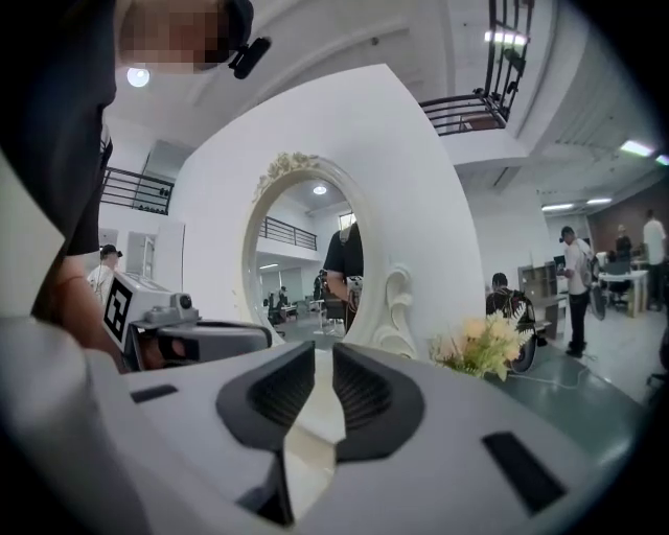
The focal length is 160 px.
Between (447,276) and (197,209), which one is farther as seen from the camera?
(197,209)

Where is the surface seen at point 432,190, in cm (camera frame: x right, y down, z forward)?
(23.2, -17.5, 30.8)

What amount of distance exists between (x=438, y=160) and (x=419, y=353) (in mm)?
453

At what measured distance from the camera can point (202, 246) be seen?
86.4cm

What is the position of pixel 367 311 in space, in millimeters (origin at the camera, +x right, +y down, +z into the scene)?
(78, 99, 331)

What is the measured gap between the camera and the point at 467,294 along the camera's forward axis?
268 millimetres

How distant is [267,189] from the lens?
508mm

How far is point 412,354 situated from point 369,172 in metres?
0.44

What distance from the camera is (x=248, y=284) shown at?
55.9 cm

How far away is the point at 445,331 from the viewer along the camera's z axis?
27.3 cm

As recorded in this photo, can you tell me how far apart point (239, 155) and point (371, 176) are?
843 millimetres

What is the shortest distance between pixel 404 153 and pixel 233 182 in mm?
819

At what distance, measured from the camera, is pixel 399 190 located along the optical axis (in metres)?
0.34

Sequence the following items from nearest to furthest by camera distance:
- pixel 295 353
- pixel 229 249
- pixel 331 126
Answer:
pixel 295 353
pixel 331 126
pixel 229 249

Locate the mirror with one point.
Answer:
[302, 261]

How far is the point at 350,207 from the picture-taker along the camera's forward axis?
38.0cm

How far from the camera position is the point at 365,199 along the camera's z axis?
34.6cm

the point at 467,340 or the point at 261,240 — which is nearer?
the point at 467,340
